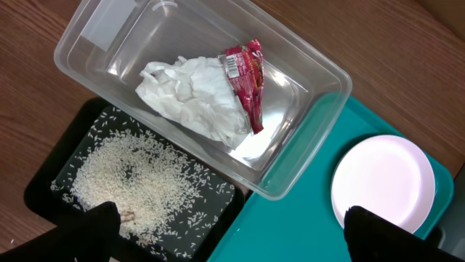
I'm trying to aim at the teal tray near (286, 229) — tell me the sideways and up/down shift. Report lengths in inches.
3.5 inches to the right and 10.0 inches down
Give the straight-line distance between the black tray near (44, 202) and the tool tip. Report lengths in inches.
15.5 inches
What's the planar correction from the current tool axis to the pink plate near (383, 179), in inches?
10.3 inches to the right and 7.2 inches down
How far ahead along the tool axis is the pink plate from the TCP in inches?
10.3 inches
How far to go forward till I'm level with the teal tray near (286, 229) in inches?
8.5 inches
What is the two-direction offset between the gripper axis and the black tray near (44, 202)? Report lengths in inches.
11.3 inches to the left and 7.1 inches down
